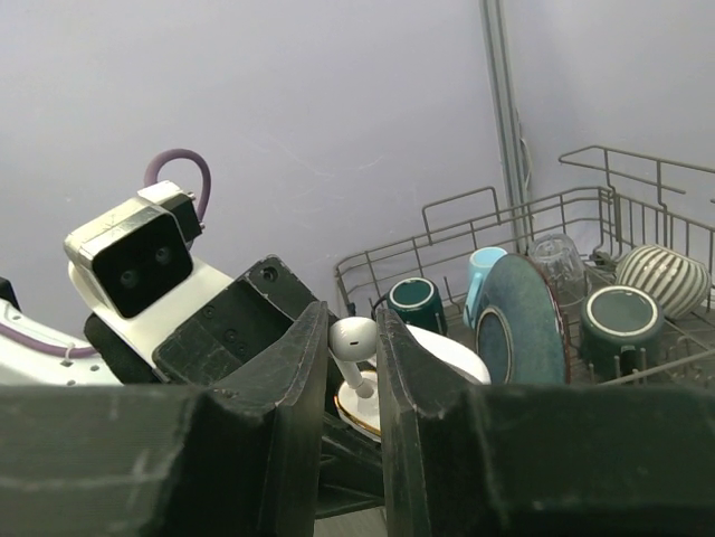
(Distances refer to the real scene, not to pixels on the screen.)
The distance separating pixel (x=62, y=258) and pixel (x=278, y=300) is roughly 21.6 in.
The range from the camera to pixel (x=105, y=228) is 7.1 in.
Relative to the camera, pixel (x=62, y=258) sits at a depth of 23.8 in.
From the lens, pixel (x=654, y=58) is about 23.8 in away.
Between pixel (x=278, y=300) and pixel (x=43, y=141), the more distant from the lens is pixel (x=43, y=141).
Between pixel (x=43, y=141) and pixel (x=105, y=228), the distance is 20.2 in.
